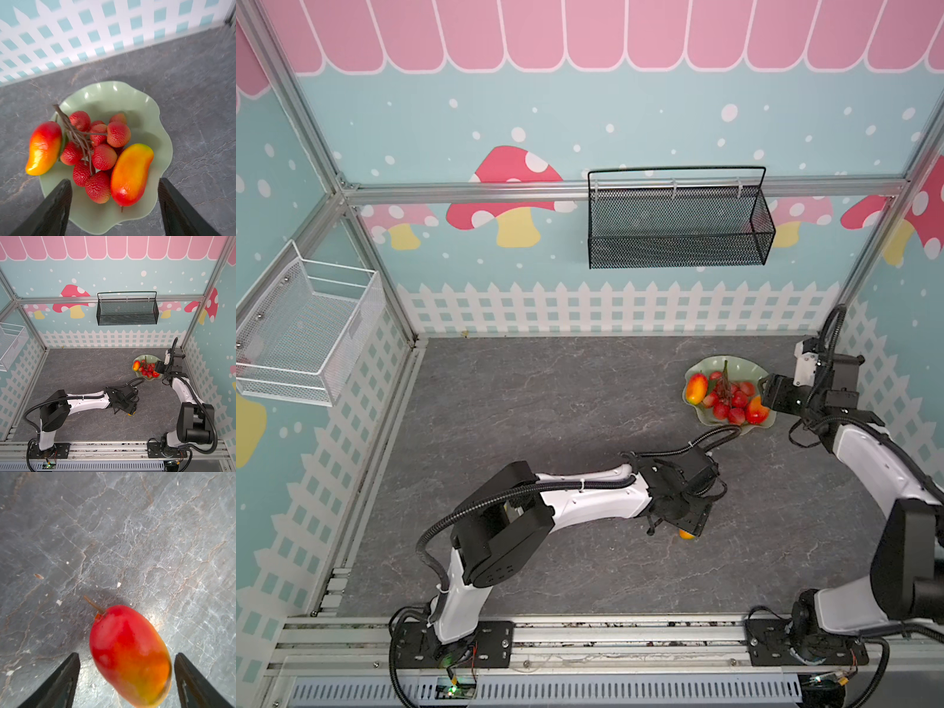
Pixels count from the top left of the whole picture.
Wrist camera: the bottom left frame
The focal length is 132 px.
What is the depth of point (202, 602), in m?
0.14
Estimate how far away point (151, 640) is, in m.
0.09
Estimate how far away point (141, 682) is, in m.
0.08
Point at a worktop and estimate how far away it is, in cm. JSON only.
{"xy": [180, 553], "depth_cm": 13.4}
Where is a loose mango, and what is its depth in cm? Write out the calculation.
Position in the image: (131, 651)
Edge pixels: (98, 669), (152, 626)
Apparent size = sqrt((152 - 98)^2 + (669 - 626)^2) = 69 px
Real size ≈ 4.6 cm
Distance from the camera = focal length * real size / apparent size = 132 * 4.6 / 69 = 8.8 cm
